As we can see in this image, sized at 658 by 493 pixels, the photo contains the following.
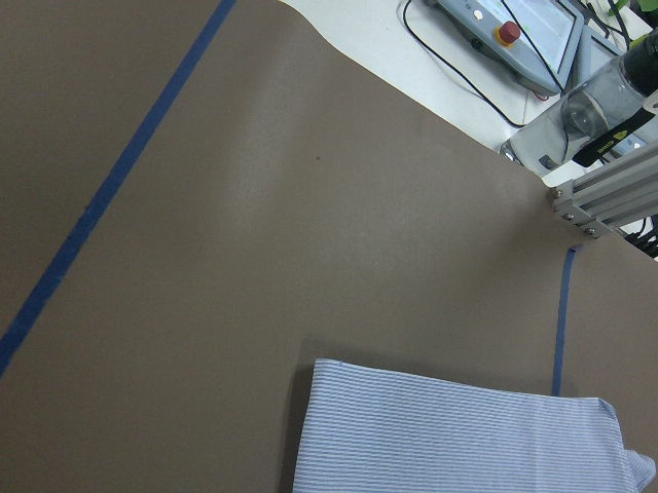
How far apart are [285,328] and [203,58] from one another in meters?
0.22

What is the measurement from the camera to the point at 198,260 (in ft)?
1.04

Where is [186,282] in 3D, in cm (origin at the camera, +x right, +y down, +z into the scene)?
(-9.3, 2.2, 31.0)

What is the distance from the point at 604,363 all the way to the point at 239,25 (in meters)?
0.46

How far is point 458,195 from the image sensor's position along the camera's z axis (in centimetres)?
44.4

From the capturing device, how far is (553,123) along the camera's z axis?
576 millimetres

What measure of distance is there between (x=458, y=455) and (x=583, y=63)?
67.0 centimetres

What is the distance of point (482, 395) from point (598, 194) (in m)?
0.23

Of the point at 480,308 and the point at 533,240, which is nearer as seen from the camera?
the point at 480,308

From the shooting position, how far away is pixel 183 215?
323 millimetres

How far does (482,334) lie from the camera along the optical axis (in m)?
0.41

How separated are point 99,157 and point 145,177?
3.0 centimetres

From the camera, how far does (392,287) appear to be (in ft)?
1.25

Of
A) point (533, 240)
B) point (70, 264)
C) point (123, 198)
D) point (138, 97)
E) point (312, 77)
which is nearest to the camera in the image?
point (70, 264)

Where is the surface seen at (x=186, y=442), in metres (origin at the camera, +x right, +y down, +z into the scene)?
(-0.084, 0.114, 0.281)

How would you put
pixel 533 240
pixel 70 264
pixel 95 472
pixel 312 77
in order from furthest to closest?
1. pixel 533 240
2. pixel 312 77
3. pixel 70 264
4. pixel 95 472

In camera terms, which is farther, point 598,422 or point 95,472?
point 598,422

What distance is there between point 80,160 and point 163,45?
0.376 feet

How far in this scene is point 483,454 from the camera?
0.37 meters

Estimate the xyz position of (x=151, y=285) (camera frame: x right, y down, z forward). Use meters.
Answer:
(-0.112, 0.022, 0.300)

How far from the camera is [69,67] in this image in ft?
1.05

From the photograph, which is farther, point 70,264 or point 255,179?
point 255,179

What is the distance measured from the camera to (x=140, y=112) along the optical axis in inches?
13.08
